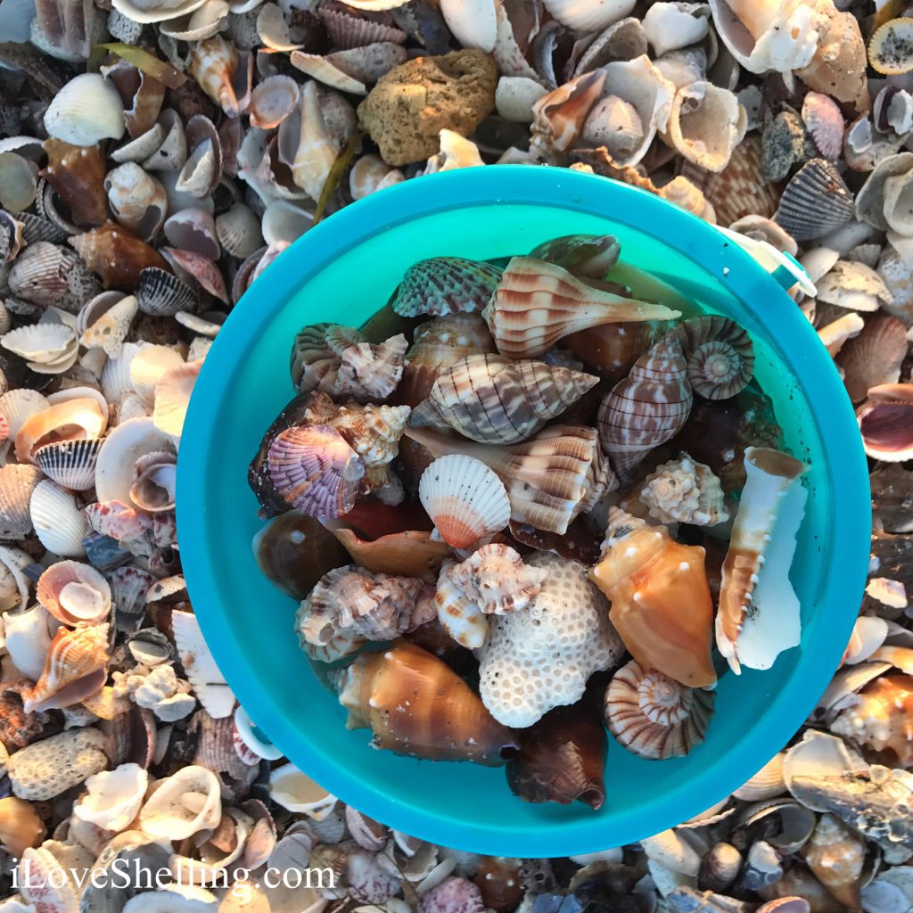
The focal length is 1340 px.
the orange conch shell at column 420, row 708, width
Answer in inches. roughly 1.2 inches
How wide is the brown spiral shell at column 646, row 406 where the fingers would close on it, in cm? roughly 2.4 centimetres
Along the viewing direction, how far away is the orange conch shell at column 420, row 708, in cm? roughly 40.5 centimetres
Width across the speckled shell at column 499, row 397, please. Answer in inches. roughly 1.0 inches
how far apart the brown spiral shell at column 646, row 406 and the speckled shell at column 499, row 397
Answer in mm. roughly 45 millimetres
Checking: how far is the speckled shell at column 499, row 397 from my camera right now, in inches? roughly 15.7 inches
